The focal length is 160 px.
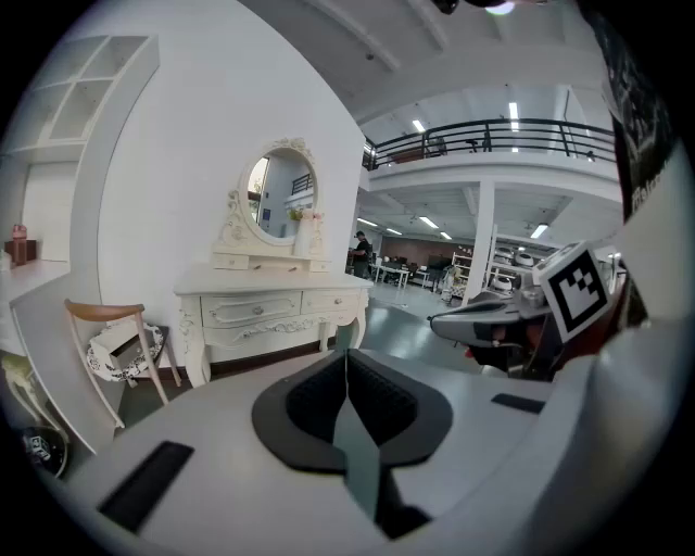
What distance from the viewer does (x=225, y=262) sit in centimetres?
67.1

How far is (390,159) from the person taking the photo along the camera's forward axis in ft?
9.888

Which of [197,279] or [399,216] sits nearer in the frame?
[197,279]

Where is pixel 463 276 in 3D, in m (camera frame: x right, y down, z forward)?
(3.673, 0.025, 4.481)

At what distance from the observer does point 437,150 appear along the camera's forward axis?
2.578 m

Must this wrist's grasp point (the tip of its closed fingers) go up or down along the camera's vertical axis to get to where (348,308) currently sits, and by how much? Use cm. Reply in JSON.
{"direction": "down", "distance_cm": 13.2}

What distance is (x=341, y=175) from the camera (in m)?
1.151

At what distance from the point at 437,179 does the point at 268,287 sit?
9.570 feet

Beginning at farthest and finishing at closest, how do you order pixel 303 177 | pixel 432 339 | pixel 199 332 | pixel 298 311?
pixel 432 339 → pixel 303 177 → pixel 298 311 → pixel 199 332

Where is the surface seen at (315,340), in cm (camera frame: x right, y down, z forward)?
(-26.8, 57.7, 138.0)

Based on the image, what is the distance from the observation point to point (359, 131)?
3.867 feet

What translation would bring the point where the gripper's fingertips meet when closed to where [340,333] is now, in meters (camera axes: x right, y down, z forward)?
(-0.056, 0.475, 1.316)

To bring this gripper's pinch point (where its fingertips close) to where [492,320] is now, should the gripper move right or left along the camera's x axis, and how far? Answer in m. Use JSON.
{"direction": "right", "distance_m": 0.134}

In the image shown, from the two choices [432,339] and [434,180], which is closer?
[432,339]

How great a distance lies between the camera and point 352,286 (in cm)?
86.8

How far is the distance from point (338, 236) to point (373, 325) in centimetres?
134.0

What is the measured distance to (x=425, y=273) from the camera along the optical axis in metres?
5.300

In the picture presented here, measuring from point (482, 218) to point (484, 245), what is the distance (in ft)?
1.267

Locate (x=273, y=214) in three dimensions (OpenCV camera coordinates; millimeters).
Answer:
(-449, -379, 930)

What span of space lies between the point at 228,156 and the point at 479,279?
9.345 ft

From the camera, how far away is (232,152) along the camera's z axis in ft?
2.100

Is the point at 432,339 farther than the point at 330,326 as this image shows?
Yes

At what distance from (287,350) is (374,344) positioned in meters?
0.862

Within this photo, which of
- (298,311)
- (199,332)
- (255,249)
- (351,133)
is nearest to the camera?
(199,332)

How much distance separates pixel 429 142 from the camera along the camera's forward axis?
8.321ft

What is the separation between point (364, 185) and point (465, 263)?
13.621 ft

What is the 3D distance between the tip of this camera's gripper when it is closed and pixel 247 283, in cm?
56.2
